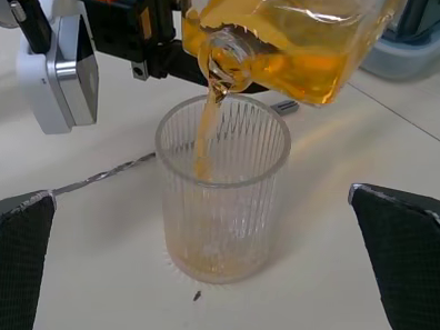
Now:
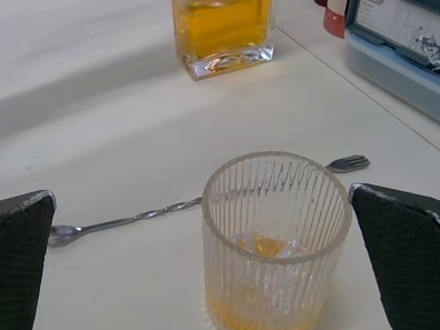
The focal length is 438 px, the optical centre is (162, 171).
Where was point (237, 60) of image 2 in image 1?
hidden
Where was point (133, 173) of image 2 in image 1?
[80, 140]
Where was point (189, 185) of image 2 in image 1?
[136, 144]
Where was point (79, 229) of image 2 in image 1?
hidden
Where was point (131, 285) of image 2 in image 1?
[93, 242]
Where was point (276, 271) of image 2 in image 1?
[230, 196]
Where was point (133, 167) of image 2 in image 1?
[79, 133]
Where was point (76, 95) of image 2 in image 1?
[10, 71]
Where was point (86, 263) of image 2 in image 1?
hidden
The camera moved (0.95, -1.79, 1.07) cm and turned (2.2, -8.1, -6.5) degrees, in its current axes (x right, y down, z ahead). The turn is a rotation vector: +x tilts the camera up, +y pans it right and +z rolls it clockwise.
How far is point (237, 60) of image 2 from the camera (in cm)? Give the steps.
In image 1: hidden, so can't triangulate
Depth by eye ~ 43.7 cm
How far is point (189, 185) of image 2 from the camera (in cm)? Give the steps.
In image 1: (136, 144)
Lens distortion: small
Corrected for the turn = (136, 144) rotated by (-2.2, 8.1, 6.5) degrees = (200, 162)
Shift in y = 162 - 185 = -23 px
Pixels from centre = 162 - 171 = -9 px
Depth = (focal length * move down - pixels from centre * move ahead) / shift = (438 * (-1.79) - (-9) * 1.07) / (-23) = (-784.02 - (-9.63)) / (-23) = -774.39 / (-23) = 33.7 cm
